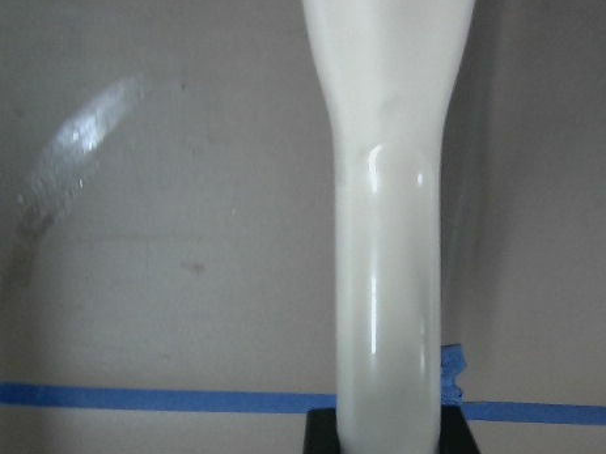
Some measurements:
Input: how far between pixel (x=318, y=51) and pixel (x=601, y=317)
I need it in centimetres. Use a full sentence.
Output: Taking depth into account, pixel (x=318, y=51) and pixel (x=601, y=317) are 20.0 centimetres apart.
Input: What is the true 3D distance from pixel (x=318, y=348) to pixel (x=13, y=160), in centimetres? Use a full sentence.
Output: Measured in 3D, the distance from pixel (x=318, y=348) to pixel (x=13, y=160) is 14.4 centimetres.
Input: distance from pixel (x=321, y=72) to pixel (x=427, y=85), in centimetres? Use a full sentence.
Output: Pixel (x=321, y=72) and pixel (x=427, y=85) are 2.5 centimetres apart.
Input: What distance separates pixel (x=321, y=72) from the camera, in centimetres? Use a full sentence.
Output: The distance from the camera to pixel (x=321, y=72) is 13.9 centimetres.
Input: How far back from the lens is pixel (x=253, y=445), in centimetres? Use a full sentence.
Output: Pixel (x=253, y=445) lies at roughly 27.6 centimetres from the camera.
